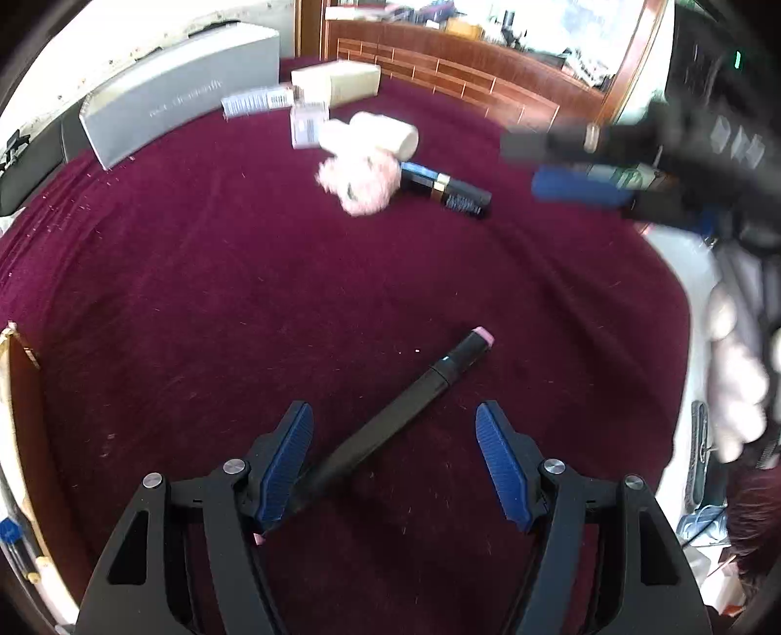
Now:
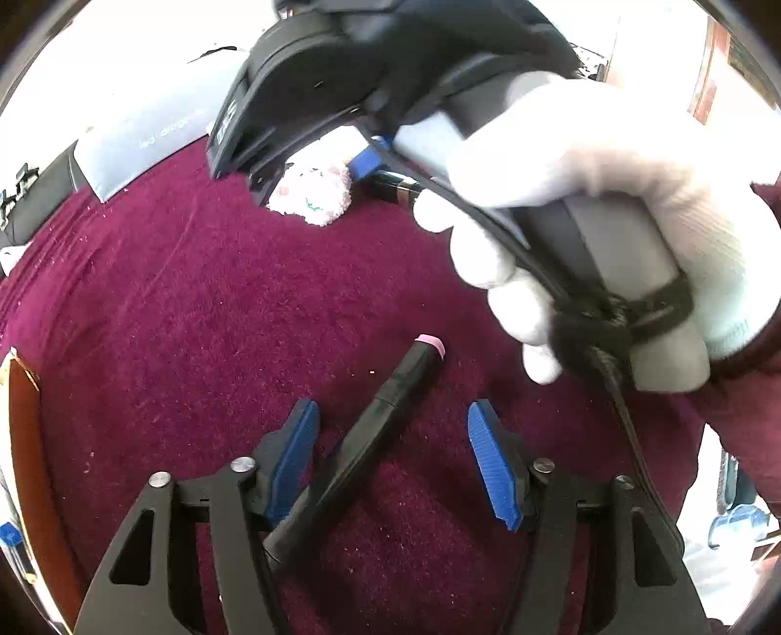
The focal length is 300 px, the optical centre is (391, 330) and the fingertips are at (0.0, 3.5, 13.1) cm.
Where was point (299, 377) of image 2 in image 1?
[351, 353]
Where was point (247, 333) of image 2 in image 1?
[291, 310]
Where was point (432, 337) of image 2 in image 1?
[479, 327]
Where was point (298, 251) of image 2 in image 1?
[340, 237]
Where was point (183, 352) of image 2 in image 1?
[221, 327]
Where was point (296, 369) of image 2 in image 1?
[346, 346]
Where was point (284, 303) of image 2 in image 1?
[328, 285]
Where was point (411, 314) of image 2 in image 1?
[458, 302]
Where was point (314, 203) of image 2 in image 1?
[354, 193]
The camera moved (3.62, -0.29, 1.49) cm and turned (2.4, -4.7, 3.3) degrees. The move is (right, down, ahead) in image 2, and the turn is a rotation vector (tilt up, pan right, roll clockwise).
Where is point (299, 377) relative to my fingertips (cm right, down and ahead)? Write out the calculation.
Match in image 1: (351, 353)
Lens distortion: small
Without the rotation = (351, 353) rotated by (-2.4, 4.7, -3.3) degrees = (377, 367)
Parallax in x = 377 - 299 = 78 px
Pixels from centre = 377 - 391 = -14 px
Depth = (focal length * move right - pixels from centre * move ahead) / parallax = (300 * 3.62 - (-14) * 1.49) / 78 = (1086 - (-20.86)) / 78 = 1106.86 / 78 = 14.2 cm
Right of the camera ~ -4.5 cm
Down from the camera ~ 2.3 cm
From the fingertips = (right, down, depth) - fingertips = (-4.5, 2.3, 14.2) - (0.0, 3.5, 13.1) = (-4.5, -1.2, 1.1) cm
Between the fingers? maybe
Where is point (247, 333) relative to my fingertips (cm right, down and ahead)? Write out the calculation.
Match in image 1: (291, 310)
Lens distortion: too large to triangulate
Depth ~ 14.7 cm
Right of the camera ~ -7.7 cm
Down from the camera ~ 0.1 cm
From the fingertips = (right, down, depth) - fingertips = (-7.7, 0.1, 14.7) - (0.0, 3.5, 13.1) = (-7.7, -3.4, 1.6) cm
Between the fingers? no
